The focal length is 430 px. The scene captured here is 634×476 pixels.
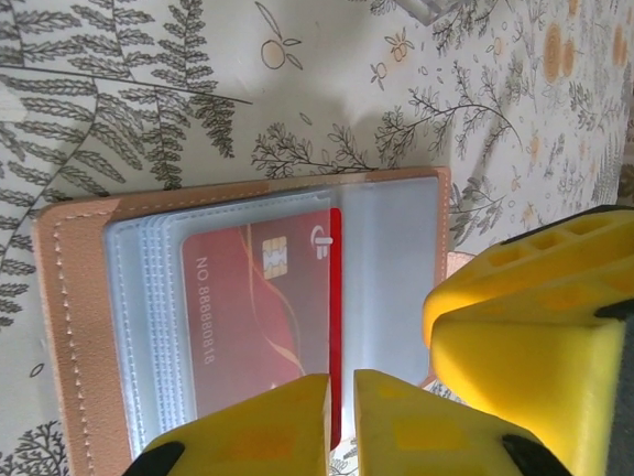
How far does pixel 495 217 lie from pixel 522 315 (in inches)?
7.55

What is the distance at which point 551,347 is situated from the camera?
3.01 inches

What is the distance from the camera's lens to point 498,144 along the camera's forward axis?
247mm

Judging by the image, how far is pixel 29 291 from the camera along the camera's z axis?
0.089m

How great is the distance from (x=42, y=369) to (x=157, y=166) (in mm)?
51

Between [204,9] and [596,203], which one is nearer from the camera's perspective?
[204,9]

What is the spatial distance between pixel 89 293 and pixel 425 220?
12.5 centimetres

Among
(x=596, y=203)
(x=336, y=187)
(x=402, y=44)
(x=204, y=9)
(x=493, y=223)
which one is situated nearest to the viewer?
(x=204, y=9)

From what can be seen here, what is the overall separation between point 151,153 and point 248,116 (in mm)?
30

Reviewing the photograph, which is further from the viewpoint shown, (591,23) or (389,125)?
(591,23)

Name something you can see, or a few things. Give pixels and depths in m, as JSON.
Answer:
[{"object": "open card holder", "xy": [73, 334], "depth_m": 0.090}, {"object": "table", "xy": [144, 80], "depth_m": 0.098}, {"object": "red credit card", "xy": [254, 323], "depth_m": 0.115}]

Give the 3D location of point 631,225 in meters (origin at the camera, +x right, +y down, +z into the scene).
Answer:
(0.081, -0.003, 0.106)

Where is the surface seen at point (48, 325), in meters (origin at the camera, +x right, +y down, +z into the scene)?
(-0.054, 0.018, 0.088)

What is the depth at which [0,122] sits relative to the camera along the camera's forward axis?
0.081 metres

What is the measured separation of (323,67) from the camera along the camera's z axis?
5.41 inches

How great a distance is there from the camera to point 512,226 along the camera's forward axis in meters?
0.284

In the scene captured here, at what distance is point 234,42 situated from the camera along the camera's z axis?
0.372 feet

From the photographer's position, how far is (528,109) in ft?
0.899
